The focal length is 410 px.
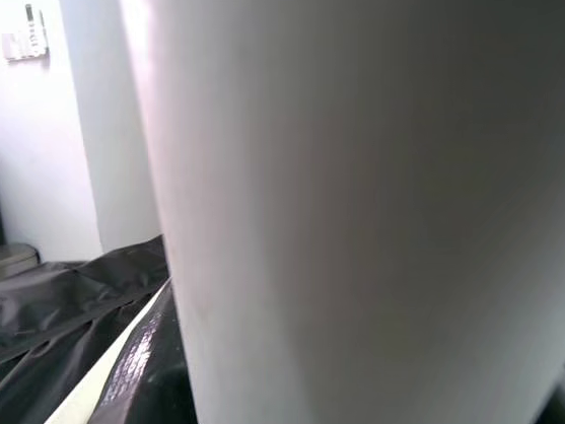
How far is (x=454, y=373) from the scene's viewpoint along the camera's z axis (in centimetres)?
5.5

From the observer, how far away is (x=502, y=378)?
58 mm

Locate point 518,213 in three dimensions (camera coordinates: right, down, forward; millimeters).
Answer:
(27, 0, 48)

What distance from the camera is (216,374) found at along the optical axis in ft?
0.20

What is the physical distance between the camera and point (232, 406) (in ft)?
0.20

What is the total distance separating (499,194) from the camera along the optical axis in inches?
1.83

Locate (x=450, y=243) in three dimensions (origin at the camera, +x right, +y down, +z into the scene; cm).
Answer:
(1.9, 0.4, 4.8)

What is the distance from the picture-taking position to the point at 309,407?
5.8 centimetres

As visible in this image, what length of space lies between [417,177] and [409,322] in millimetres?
19

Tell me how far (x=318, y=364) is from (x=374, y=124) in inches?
1.26

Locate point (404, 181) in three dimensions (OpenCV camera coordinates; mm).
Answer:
(13, -3, 45)

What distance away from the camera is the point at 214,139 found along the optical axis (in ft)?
0.16

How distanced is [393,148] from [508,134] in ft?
0.04

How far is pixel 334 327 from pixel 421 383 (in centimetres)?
1.5

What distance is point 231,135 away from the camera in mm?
46

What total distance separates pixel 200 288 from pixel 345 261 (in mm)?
21

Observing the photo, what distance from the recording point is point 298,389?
0.187 feet

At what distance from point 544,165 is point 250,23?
3.6 cm
